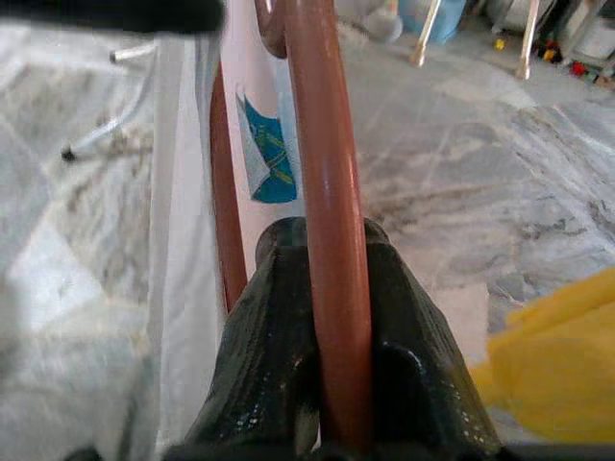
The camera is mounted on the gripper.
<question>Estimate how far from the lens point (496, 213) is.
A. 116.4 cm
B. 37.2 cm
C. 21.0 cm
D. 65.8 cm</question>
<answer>A. 116.4 cm</answer>
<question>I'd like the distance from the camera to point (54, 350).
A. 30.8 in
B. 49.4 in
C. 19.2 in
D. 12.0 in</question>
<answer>A. 30.8 in</answer>
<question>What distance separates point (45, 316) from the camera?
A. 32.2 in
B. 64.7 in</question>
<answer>A. 32.2 in</answer>
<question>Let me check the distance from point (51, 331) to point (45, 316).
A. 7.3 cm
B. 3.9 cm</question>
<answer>B. 3.9 cm</answer>
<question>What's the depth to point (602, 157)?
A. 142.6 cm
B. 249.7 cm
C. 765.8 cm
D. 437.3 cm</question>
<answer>A. 142.6 cm</answer>
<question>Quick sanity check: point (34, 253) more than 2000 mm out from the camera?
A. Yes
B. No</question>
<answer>B. No</answer>
